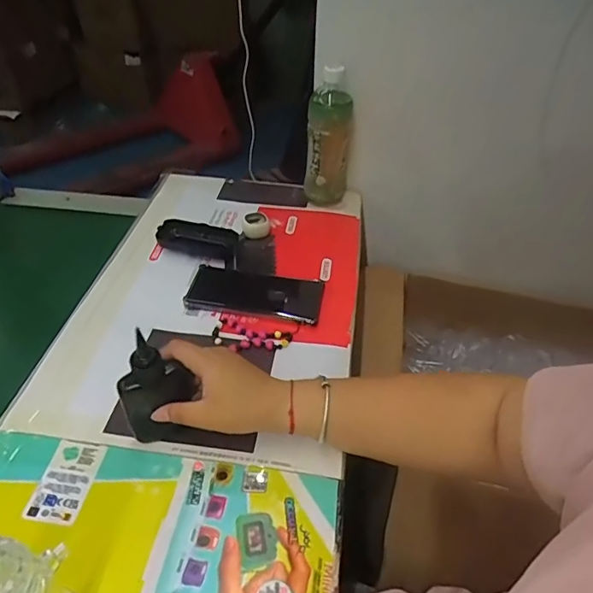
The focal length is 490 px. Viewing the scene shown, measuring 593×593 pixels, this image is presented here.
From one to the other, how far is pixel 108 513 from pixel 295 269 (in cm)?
35.9

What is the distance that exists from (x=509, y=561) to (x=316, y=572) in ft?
1.212

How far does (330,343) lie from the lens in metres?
0.573

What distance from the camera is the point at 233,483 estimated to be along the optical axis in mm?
443

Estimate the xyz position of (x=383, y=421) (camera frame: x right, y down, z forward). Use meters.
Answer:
(0.076, 0.110, 0.433)

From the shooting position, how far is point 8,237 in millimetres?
792

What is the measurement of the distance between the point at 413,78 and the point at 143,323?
0.428 m

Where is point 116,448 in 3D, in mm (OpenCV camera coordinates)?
(-169, 143, 461)

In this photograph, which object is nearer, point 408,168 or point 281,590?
point 281,590

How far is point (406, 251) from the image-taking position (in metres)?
0.997

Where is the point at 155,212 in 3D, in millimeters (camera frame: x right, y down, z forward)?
(-206, -123, 719)

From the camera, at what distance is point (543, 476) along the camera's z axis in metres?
0.339

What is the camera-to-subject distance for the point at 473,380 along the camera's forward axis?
0.431m

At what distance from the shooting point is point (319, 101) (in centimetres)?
69.2

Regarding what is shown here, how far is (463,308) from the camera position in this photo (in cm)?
87.6

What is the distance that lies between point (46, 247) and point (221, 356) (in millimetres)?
513

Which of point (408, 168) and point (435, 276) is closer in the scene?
point (408, 168)

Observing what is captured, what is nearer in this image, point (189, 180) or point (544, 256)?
point (189, 180)

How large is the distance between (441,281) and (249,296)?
36.9 cm

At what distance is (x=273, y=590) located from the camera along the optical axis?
0.377 meters

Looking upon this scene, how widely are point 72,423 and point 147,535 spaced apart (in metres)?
0.143

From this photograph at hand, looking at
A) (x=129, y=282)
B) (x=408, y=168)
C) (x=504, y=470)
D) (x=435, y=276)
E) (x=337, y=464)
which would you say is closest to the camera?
(x=504, y=470)

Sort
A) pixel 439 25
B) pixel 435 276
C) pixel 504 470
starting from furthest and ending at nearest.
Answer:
pixel 435 276 > pixel 504 470 > pixel 439 25
